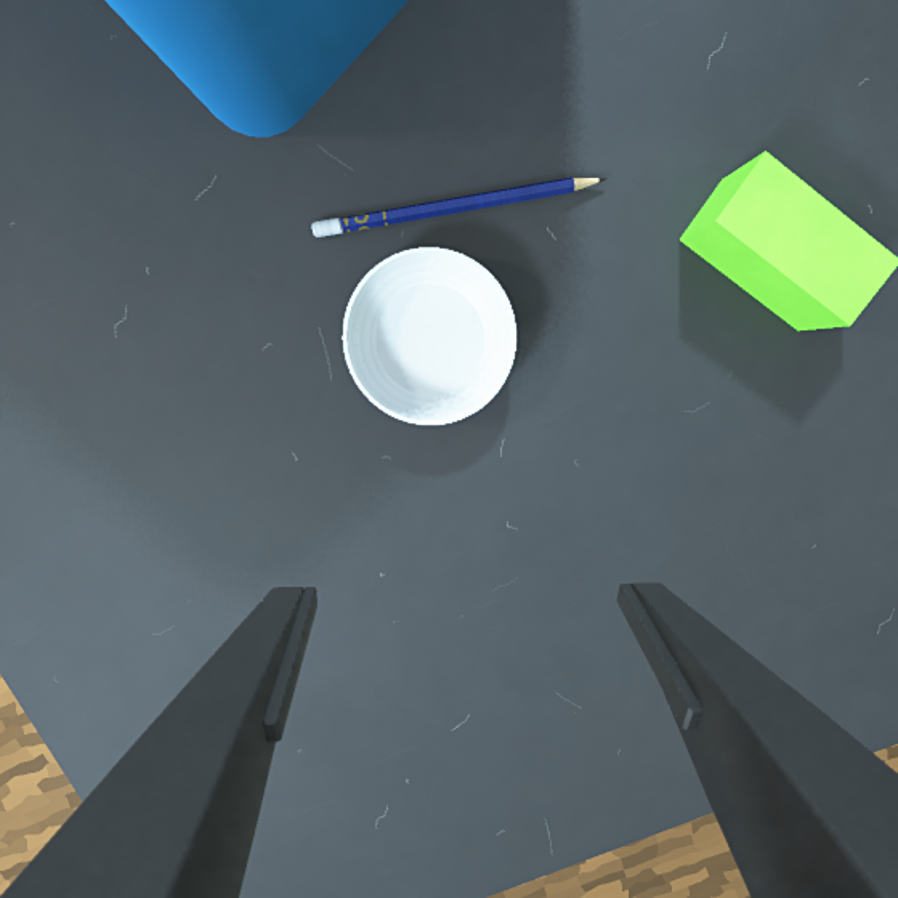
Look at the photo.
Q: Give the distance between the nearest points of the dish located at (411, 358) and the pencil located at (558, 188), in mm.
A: 21 millimetres.
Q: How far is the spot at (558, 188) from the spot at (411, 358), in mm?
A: 110 millimetres.
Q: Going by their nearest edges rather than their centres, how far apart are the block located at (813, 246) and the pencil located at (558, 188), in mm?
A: 49 millimetres.
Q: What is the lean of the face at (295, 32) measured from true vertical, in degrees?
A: 0°.
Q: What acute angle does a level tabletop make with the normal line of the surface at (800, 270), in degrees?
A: 90°.
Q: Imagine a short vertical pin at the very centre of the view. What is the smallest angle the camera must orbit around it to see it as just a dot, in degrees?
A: 10°.
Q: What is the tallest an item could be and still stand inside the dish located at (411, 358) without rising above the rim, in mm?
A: 18 millimetres.
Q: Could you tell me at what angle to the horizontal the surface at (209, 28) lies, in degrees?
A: 90°.
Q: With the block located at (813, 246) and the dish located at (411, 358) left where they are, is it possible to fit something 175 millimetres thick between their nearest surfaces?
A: No.
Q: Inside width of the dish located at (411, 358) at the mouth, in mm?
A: 81 millimetres.
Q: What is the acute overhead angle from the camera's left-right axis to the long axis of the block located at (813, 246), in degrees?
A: 34°.
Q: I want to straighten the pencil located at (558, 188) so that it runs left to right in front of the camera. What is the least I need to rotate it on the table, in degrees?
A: 10°.
